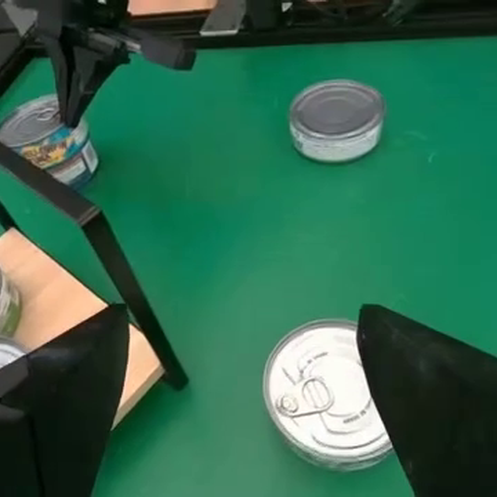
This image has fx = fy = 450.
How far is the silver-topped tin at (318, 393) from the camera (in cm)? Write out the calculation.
Real size ≈ 8.5 cm
Opposite edges: (299, 327), (342, 470)
Apparent size = √((342 − 299)² + (470 − 327)²) = 149 px
Depth = focal length × real size ÷ apparent size = 450 × 8.5 ÷ 149 = 25.7 cm
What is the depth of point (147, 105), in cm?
53.5
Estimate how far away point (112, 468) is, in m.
0.291
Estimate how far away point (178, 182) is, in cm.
44.2
